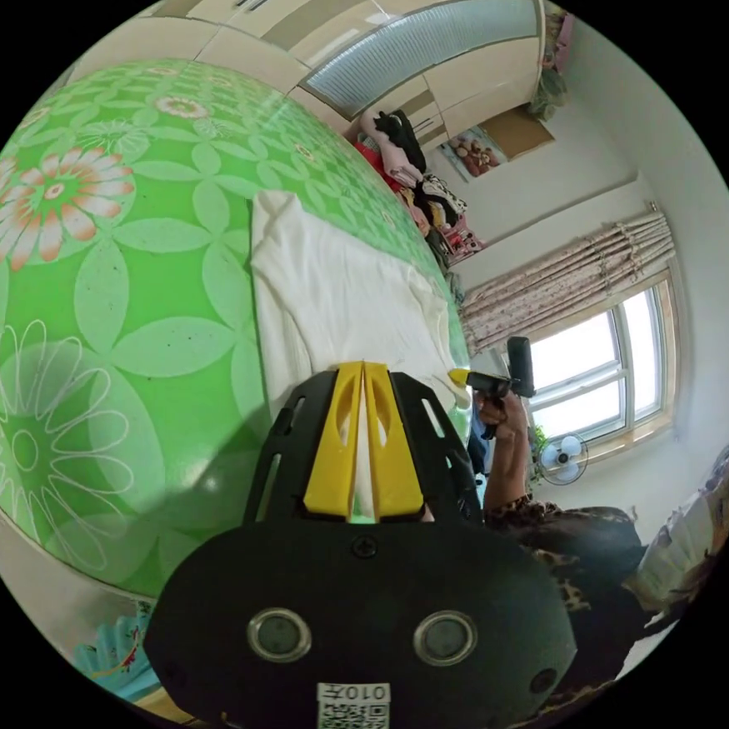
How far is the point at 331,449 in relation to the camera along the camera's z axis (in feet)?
0.254

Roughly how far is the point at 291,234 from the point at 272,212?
29 mm

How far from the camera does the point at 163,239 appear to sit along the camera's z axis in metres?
0.100

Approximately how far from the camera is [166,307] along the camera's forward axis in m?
0.096

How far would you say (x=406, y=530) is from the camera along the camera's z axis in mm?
49

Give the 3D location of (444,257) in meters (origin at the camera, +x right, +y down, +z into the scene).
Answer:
(0.655, -0.863, 1.735)

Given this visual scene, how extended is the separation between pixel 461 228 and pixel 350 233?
80.51 inches

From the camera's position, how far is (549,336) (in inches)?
70.80

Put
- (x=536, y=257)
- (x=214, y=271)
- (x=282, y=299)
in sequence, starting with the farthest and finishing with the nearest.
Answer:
(x=536, y=257) > (x=282, y=299) > (x=214, y=271)

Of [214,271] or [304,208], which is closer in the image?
[214,271]

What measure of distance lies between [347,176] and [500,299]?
1734 millimetres

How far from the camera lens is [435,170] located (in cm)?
169.3

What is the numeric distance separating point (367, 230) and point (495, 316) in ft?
5.819

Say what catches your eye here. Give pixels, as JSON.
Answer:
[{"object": "green flowered bedspread", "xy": [102, 293]}]

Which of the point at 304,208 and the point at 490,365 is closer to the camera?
the point at 304,208

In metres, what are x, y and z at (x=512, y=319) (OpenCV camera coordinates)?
(1.270, -0.384, 1.760)

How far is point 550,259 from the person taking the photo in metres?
1.426

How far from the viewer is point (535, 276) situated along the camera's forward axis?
1.518 m
